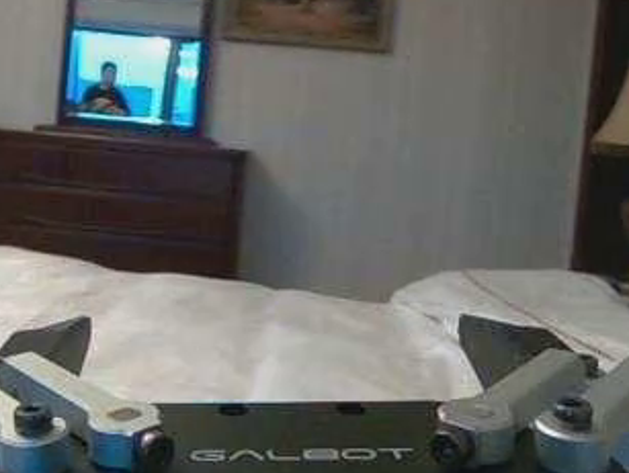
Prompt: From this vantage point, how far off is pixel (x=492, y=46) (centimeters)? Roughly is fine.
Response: 380 cm

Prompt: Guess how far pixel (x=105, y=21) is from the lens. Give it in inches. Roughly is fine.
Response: 143 in

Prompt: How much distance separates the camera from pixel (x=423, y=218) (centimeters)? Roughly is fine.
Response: 388 cm

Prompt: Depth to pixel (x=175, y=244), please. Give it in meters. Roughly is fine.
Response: 3.34 m

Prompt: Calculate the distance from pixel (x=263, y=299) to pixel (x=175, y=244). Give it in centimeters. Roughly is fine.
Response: 170 cm

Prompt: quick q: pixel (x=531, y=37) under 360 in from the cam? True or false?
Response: true

